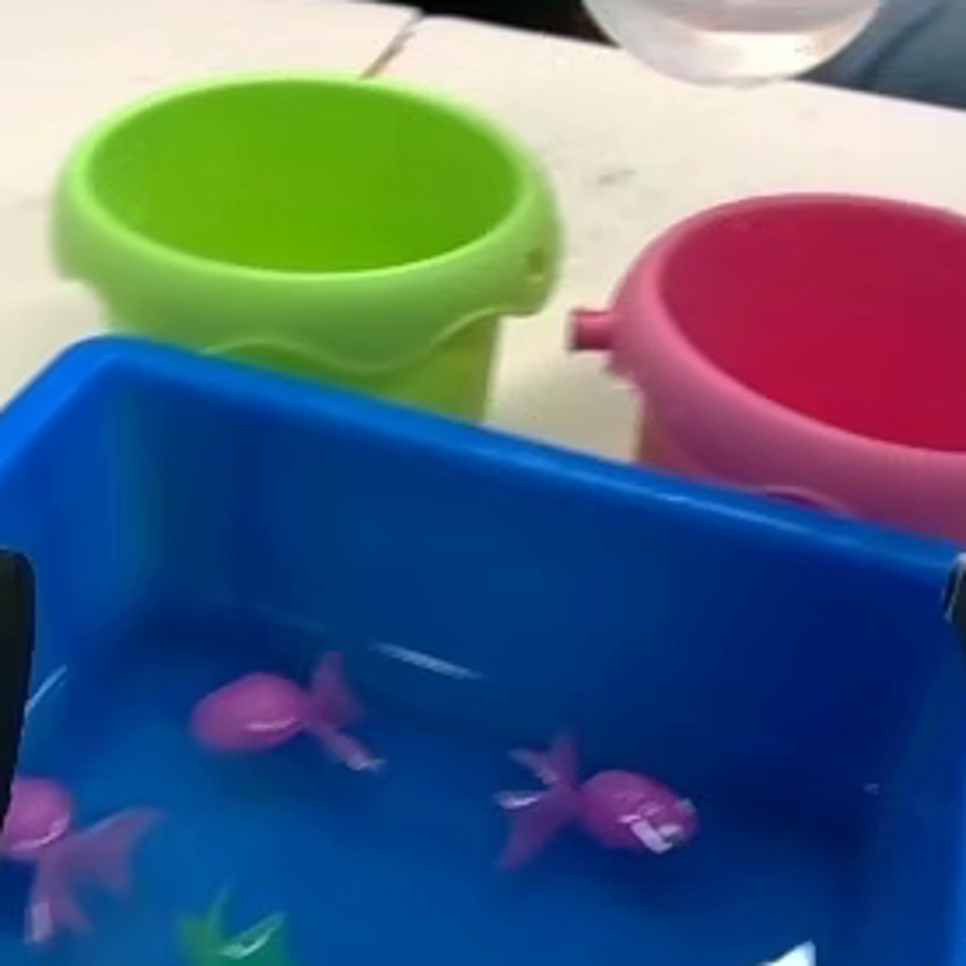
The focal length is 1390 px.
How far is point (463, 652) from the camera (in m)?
0.30
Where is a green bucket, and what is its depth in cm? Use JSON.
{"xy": [208, 229], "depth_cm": 36.9}
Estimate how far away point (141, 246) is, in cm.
30.7
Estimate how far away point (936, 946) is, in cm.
19.9
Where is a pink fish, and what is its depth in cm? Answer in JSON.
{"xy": [621, 806], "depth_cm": 28.4}
